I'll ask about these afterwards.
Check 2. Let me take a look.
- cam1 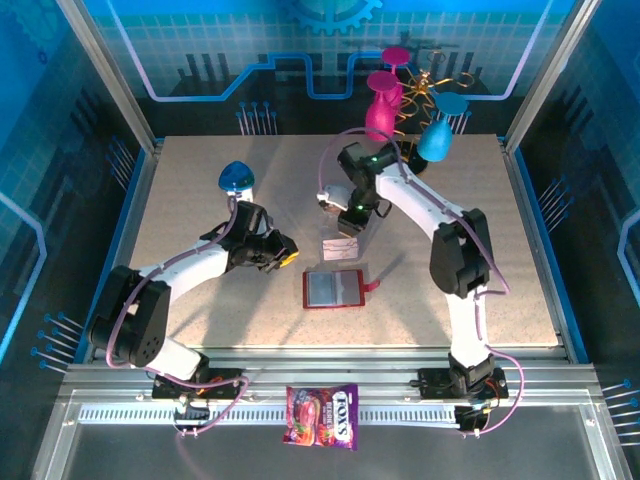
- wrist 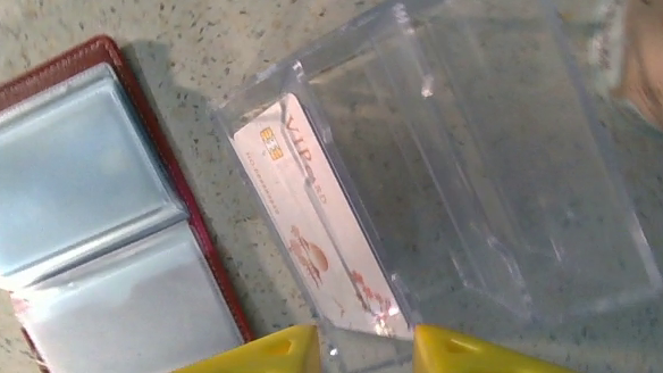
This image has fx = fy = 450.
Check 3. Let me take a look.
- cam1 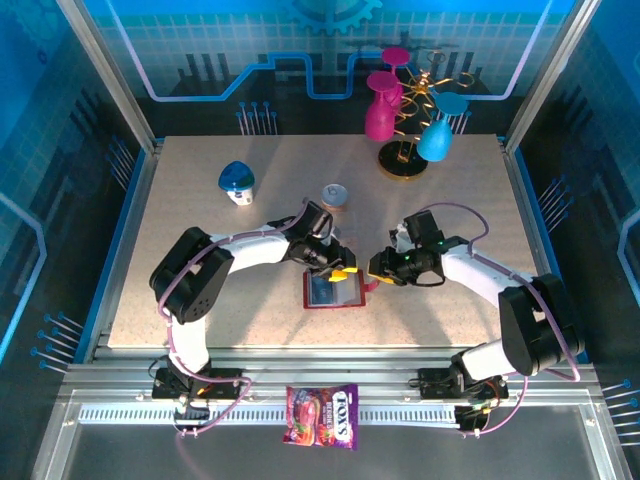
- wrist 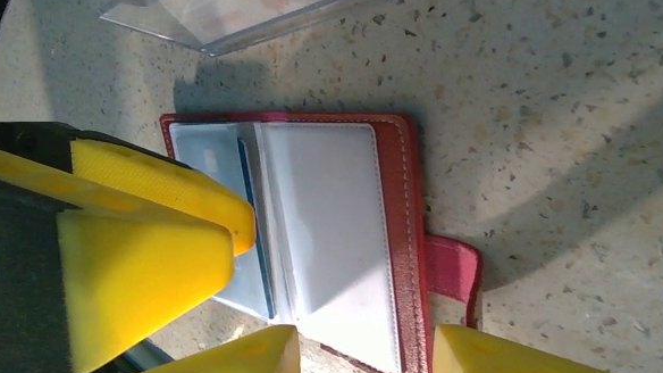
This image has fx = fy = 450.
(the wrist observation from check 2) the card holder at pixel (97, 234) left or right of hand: Left
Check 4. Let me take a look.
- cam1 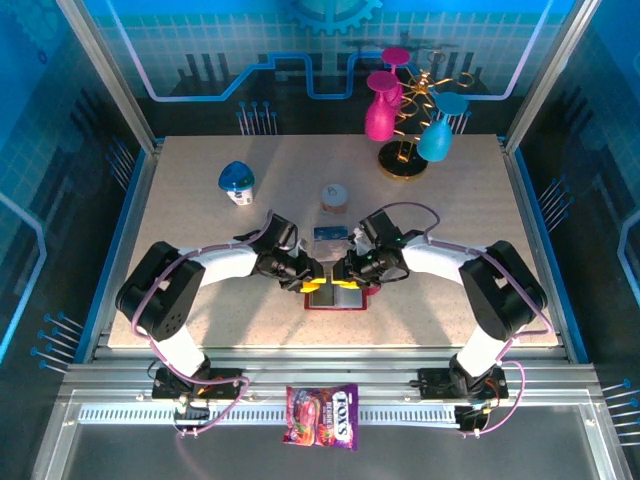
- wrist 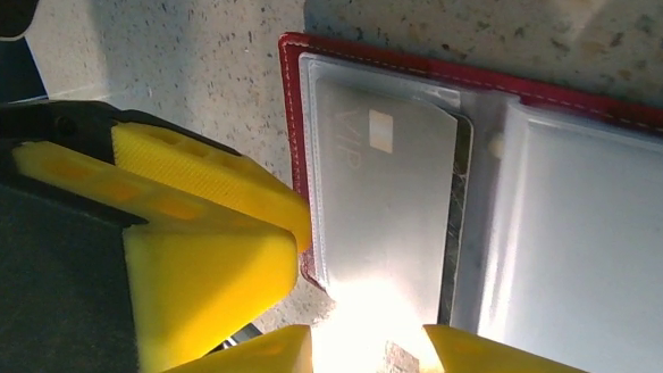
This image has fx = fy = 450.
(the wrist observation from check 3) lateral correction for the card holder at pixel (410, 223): Right
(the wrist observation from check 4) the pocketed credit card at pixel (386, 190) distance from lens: 0.131 meters
